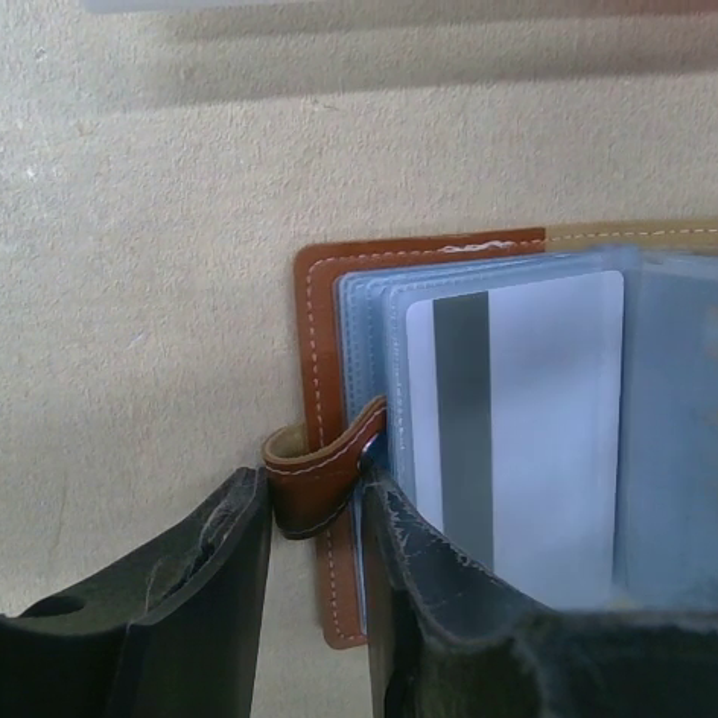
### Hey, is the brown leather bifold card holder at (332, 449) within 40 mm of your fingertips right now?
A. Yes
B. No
A. Yes

